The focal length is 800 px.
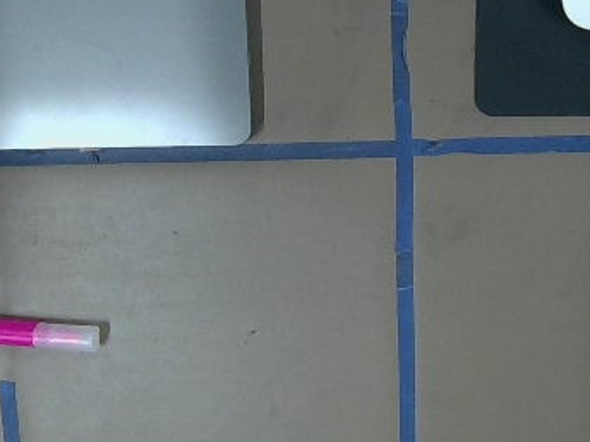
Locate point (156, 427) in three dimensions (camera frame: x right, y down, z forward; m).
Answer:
(-0.086, 0.130, 0.510)

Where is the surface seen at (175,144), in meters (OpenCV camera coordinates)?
(-0.068, -0.044, 0.475)

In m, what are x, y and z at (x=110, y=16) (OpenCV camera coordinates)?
(-0.103, -0.116, 0.469)

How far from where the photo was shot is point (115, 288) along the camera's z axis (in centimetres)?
50.0

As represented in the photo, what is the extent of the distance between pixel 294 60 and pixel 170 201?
0.365ft

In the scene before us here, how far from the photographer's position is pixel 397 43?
1.513ft

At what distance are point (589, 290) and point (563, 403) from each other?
0.242 feet

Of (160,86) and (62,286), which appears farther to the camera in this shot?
(62,286)

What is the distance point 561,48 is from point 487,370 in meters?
0.199

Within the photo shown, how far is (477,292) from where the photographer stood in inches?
18.76

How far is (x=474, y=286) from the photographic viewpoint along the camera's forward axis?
47.6 centimetres

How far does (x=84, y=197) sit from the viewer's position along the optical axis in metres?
0.494

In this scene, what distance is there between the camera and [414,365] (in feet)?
1.598

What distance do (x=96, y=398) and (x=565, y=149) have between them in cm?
32.5

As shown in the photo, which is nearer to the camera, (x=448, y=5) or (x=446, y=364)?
(x=448, y=5)

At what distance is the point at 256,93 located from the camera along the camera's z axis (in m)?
0.473

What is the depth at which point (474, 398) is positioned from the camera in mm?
486

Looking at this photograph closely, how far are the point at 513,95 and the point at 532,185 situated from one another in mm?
55

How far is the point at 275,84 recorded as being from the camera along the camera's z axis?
47.2 centimetres

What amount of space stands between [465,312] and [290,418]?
12.8 cm

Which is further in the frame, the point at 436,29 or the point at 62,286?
the point at 62,286
